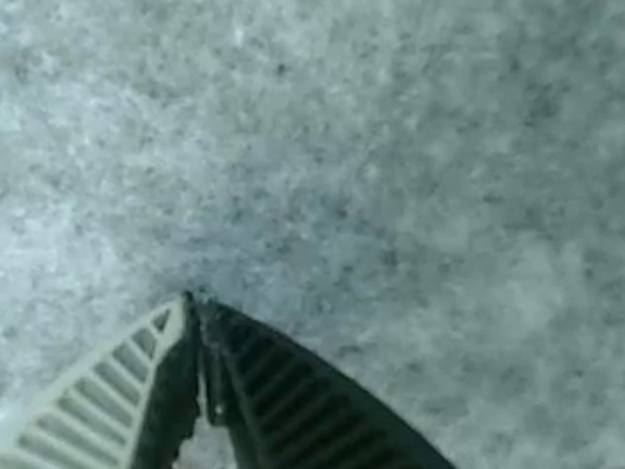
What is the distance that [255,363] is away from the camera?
115mm

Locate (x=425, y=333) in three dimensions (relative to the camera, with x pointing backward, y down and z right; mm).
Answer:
(-162, 20, 23)

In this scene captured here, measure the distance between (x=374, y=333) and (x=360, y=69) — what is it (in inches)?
2.08

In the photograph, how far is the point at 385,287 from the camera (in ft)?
0.518

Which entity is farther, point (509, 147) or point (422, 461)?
point (509, 147)

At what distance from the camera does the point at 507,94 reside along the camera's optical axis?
0.474 ft

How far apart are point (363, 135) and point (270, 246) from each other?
0.028 meters

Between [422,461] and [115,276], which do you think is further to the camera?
[115,276]

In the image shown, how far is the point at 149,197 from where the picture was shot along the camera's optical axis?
0.485 ft

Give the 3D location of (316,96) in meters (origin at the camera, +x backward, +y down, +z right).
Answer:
(-0.143, -0.025, 0.001)

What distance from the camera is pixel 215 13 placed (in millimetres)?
136

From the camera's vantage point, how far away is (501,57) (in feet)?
0.466

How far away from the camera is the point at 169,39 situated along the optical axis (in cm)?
13.7

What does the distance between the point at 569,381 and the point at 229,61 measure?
0.094 meters

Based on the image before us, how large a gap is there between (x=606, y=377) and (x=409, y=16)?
8.5cm

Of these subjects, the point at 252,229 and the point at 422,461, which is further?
the point at 252,229

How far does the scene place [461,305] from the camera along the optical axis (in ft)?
0.526

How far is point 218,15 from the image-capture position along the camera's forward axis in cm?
13.6

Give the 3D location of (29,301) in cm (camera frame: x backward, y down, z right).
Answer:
(-15.5, 1.3, -5.5)

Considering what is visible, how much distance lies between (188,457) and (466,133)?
86 millimetres

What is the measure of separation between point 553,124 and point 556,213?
0.017m
